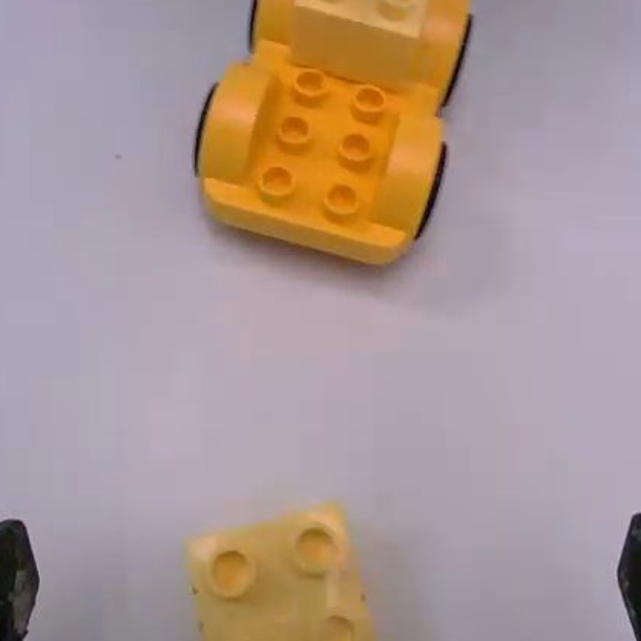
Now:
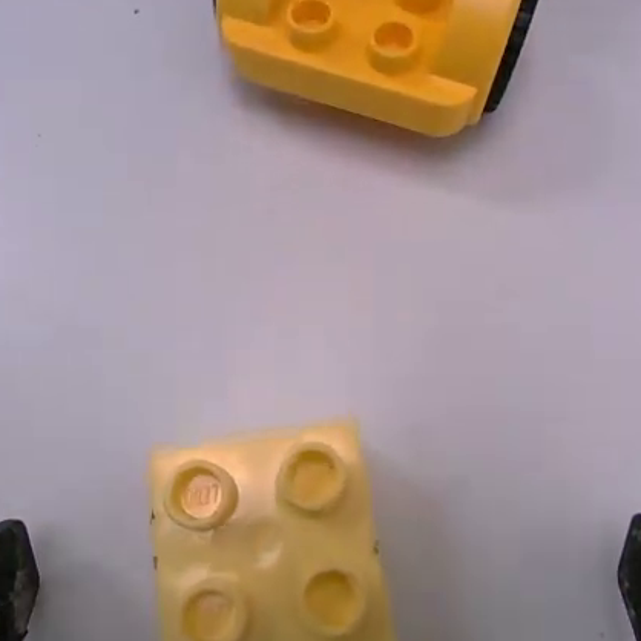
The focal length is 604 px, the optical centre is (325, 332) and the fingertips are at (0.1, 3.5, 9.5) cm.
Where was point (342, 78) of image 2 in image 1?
[303, 227]
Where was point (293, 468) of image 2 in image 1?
[298, 544]
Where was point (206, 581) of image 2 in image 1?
[243, 637]
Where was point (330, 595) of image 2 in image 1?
[333, 635]
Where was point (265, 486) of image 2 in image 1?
[279, 560]
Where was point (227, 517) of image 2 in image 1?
[254, 587]
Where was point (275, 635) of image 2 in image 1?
out of view
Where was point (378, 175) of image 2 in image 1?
[329, 292]
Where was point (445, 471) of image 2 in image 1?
[406, 529]
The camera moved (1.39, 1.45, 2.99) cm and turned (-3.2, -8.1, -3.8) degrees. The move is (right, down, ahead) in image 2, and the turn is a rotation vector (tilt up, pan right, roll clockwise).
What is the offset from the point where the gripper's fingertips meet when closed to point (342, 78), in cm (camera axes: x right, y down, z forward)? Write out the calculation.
In image 1: (303, 227)
Lens distortion: small
Without the rotation = (303, 227) rotated by (3.2, 8.1, 3.8) degrees = (397, 193)
Parallax in y = 193 - 78 = 115 px
Pixels from centre = 193 - 332 = -139 px
Depth = (focal length * move down - pixels from centre * move ahead) / parallax = (604 * 1.45 - (-139) * 2.99) / 115 = (875.8 - (-415.61)) / 115 = 1291.41 / 115 = 11.2 cm
Right of the camera = (x - centre x) * depth / focal length = (342 - 325) * 11.2 / 604 = 0.3 cm
Down from the camera = (y - centre y) * depth / focal length = (78 - 332) * 11.2 / 604 = -4.7 cm
From the fingertips = (right, down, depth) - fingertips = (0.3, -4.7, 11.2) - (0.1, 3.5, 9.5) = (0.2, -8.2, 1.7) cm
Between the fingers? no
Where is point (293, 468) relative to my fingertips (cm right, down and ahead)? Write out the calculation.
In image 1: (298, 544)
Lens distortion: small
Without the rotation = (298, 544) rotated by (3.2, 8.1, 3.8) degrees = (371, 508)
Parallax in x = 371 - 293 = 78 px
Pixels from centre = 371 - 325 = 46 px
Depth = (focal length * move right - pixels from centre * move ahead) / parallax = (604 * 1.39 - 46 * 2.99) / 78 = (839.56 - 137.54) / 78 = 702.02 / 78 = 9.0 cm
Right of the camera = (x - centre x) * depth / focal length = (293 - 325) * 9.0 / 604 = -0.5 cm
Down from the camera = (y - centre y) * depth / focal length = (468 - 332) * 9.0 / 604 = 2.0 cm
From the fingertips = (right, down, depth) - fingertips = (-0.5, 2.0, 9.0) - (0.1, 3.5, 9.5) = (-0.6, -1.5, -0.5) cm
Between the fingers? maybe
